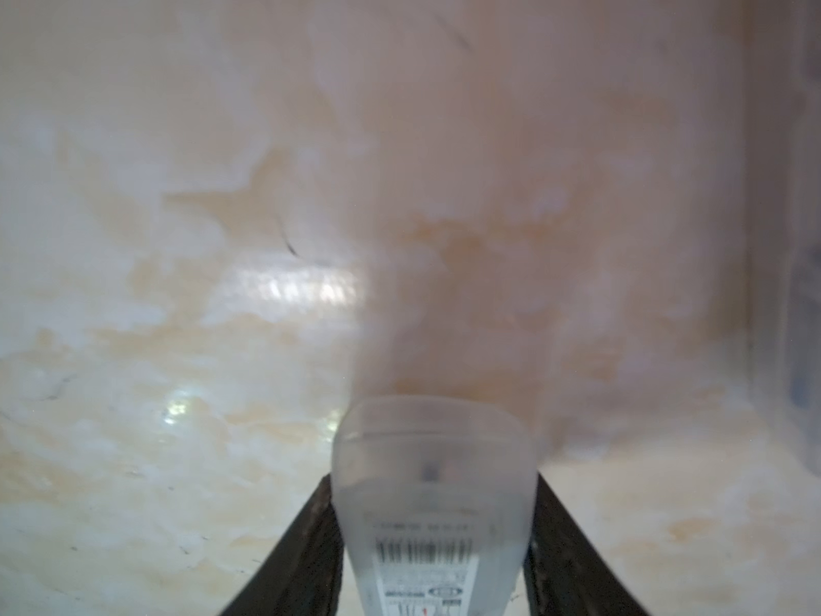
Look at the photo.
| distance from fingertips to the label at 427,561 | 2.1 centimeters |
